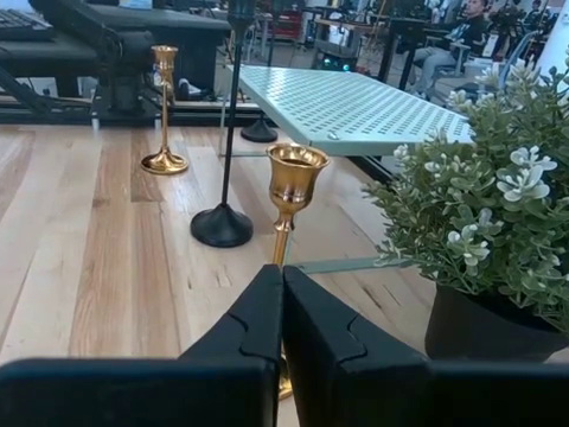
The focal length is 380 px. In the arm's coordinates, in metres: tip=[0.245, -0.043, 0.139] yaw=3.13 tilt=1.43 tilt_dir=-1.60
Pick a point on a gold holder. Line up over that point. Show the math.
Gold holder: pixel (294, 178)
Where the gripper would land: below the image
Gap right in the image ≈ 0.015 m
Gap up in the image ≈ 0.094 m
Image right, in the arm's axes = (cos(yaw), sin(yaw)) = (cos(3.13), sin(3.13)) = (-1.000, 0.012)
Image up, in the arm's axes = (-sin(yaw), cos(yaw)) = (-0.012, -1.000)
Move = gap right * image right + gap up * image up = 0.015 * (-1.000, 0.012) + 0.094 * (-0.012, -1.000) = (-0.016, -0.094) m
New position = tip + move = (0.245, -0.043) + (-0.016, -0.094) = (0.229, -0.137) m
Distance to move = sqrt((-0.016)^2 + (-0.094)^2) = 0.095 m
Lined up to begin with (within 0.02 m)? 0.095 >= 0.02, so no
